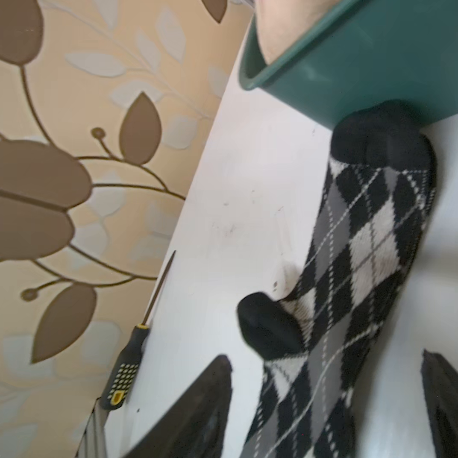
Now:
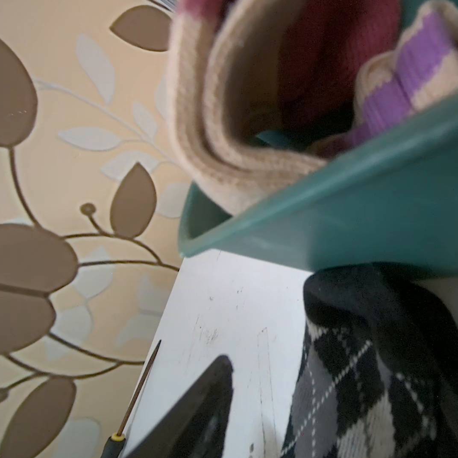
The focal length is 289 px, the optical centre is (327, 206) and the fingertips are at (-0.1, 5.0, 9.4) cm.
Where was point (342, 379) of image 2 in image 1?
[354, 204]
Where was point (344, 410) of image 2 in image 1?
[355, 223]
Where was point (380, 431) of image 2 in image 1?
[382, 223]
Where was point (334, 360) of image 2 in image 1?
[350, 191]
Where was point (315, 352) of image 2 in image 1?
[335, 187]
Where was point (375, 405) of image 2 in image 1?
[379, 210]
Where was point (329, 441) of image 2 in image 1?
[343, 243]
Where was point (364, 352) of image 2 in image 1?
[374, 178]
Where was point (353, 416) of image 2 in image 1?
[362, 223]
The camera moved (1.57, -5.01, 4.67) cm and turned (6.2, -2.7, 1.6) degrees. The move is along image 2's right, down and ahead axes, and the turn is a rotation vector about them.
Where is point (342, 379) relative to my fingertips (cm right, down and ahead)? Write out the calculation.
Same point in image 1: (354, 204)
Lens distortion: small
With the camera's turn undone = (354, 204) rotated by (-6.2, 2.7, -1.6) degrees = (368, 234)
Parallax in y = 234 - 379 = -145 px
Pixels from centre = 234 - 206 = 28 px
Depth = (focal length * move down - pixels from centre * move ahead) / parallax = (289 * (-5.01) - 28 * 4.67) / (-145) = (-1447.89 - 130.76) / (-145) = -1578.65 / (-145) = 10.9 cm
Right of the camera: about 0.5 cm
Down from the camera: about 6.1 cm
From the fingertips = (right, down, depth) - fingertips = (0.5, 6.1, 10.9) - (-0.1, 5.0, 9.4) = (0.6, 1.1, 1.5) cm
Between the fingers? maybe
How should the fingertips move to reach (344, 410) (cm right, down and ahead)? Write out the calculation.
Same point in image 1: (355, 223)
Lens distortion: small
With the camera's turn undone = (355, 223) rotated by (-6.2, 2.7, -1.6) degrees = (370, 254)
Parallax in y = 254 - 410 = -156 px
Pixels from centre = 254 - 206 = 48 px
Depth = (focal length * move down - pixels from centre * move ahead) / parallax = (289 * (-5.01) - 48 * 4.67) / (-156) = (-1447.89 - 224.16) / (-156) = -1672.05 / (-156) = 10.7 cm
Right of the camera: about 0.6 cm
Down from the camera: about 7.1 cm
From the fingertips = (right, down, depth) - fingertips = (0.6, 7.1, 10.7) - (-0.1, 5.0, 9.4) = (0.7, 2.1, 1.3) cm
Between the fingers? no
